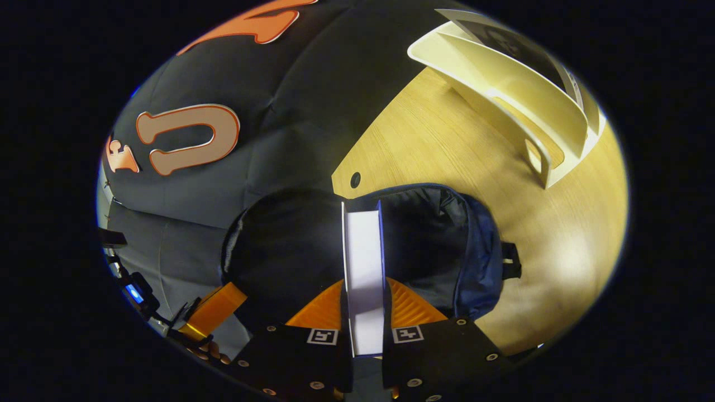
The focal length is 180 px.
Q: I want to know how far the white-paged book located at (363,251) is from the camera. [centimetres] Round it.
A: Estimated at 13 cm.
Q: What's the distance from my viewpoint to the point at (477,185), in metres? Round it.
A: It's roughly 0.25 m from the lens.
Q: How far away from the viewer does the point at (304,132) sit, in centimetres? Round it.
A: The point at (304,132) sits about 45 cm away.
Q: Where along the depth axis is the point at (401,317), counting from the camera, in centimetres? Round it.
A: I'd estimate 8 cm.
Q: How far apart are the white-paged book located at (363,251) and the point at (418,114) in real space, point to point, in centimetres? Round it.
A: The distance is about 40 cm.
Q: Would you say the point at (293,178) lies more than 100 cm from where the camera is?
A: no
